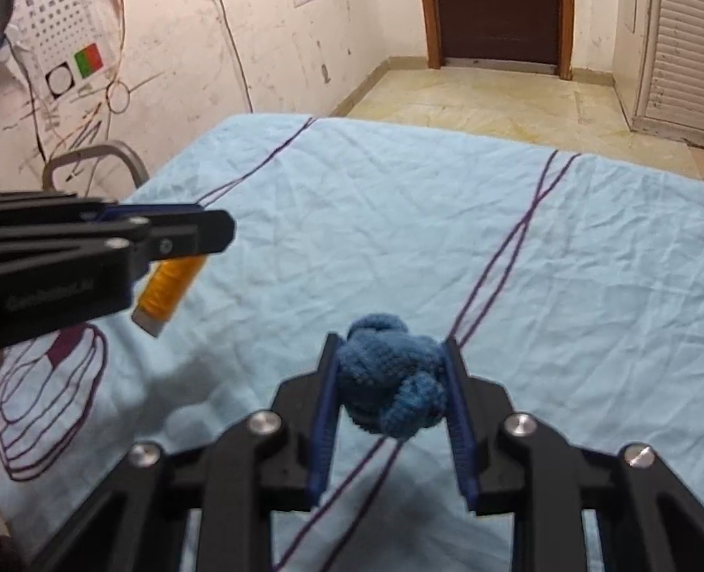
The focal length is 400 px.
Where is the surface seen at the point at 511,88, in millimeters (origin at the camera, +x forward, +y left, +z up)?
(1905, -877, 1098)

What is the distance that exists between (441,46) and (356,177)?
241.9cm

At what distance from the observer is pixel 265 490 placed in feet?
0.232

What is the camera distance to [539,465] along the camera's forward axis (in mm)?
64

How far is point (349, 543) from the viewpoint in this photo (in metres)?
0.120

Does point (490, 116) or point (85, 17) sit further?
point (490, 116)

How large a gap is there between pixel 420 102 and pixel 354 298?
6.650 ft

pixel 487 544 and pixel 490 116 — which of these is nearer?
pixel 487 544

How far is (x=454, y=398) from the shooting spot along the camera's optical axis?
0.090 m

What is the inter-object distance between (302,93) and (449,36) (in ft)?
3.837

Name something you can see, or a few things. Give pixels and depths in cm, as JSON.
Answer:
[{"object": "blue knitted ball", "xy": [389, 388], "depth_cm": 10.0}, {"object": "spool", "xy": [169, 287], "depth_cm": 15.9}]

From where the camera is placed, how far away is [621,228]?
18.5cm

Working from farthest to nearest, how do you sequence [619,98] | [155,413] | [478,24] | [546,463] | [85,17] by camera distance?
[478,24]
[619,98]
[85,17]
[155,413]
[546,463]

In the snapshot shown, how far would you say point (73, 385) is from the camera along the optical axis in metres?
0.188

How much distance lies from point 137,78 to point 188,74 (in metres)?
0.198

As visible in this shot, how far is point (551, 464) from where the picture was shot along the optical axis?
6.4cm

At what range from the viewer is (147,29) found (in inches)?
32.97

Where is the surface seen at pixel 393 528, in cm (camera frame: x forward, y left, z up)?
(12.1, -1.2, -8.6)
